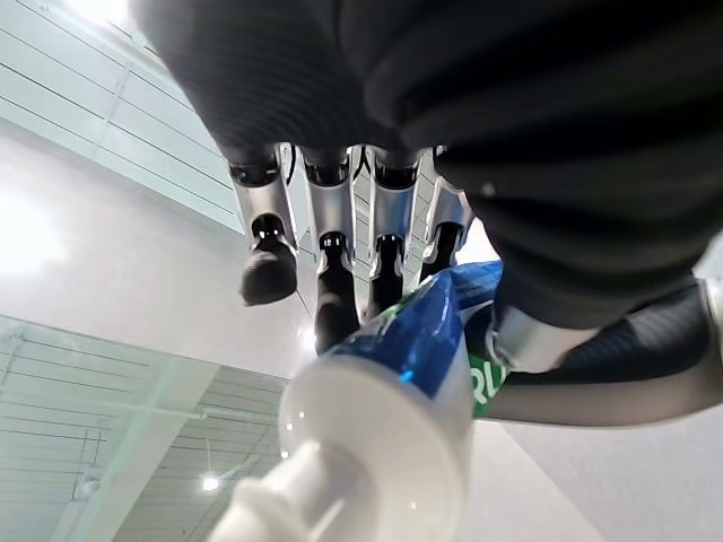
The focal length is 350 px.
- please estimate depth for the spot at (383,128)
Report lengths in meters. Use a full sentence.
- From where the picture was taken, the spot at (383,128) is about 0.076 meters away.
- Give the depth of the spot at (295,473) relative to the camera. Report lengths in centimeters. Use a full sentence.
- Looking through the camera, the spot at (295,473) is about 6.9 centimeters away.
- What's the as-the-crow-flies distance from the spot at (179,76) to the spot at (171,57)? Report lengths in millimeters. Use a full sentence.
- The distance of the spot at (179,76) from the spot at (171,57) is about 5 millimeters.
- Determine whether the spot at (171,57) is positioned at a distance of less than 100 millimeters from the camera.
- Yep.
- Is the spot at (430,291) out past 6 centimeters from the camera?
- Yep.
